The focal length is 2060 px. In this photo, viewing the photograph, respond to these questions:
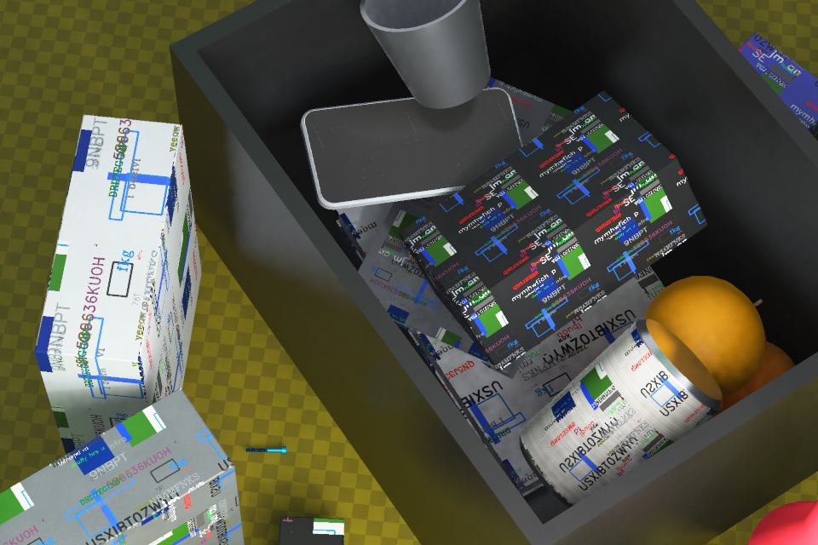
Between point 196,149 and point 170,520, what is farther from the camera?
point 196,149

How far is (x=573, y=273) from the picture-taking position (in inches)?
50.64

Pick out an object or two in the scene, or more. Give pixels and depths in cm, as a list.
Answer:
- phone [406, 147]: 134.7 cm
- cup [433, 48]: 129.9 cm

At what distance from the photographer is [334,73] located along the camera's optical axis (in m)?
1.42

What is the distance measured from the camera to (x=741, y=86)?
1295 mm

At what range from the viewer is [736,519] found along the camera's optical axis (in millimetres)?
1375

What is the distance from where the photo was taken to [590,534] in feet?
3.86

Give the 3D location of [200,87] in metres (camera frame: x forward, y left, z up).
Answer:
(1.278, 0.129, 0.115)

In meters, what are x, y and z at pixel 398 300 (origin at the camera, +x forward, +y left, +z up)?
(1.417, 0.007, -0.019)

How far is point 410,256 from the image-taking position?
142.5cm

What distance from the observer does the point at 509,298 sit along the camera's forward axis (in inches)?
50.18

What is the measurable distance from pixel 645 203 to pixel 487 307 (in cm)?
11.8

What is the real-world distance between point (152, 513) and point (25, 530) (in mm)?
73

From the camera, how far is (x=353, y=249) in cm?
147.4

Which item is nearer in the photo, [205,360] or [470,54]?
[470,54]

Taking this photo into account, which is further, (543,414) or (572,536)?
(543,414)

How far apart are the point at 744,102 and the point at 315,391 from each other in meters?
0.35

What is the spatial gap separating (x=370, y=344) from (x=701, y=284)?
0.744 ft
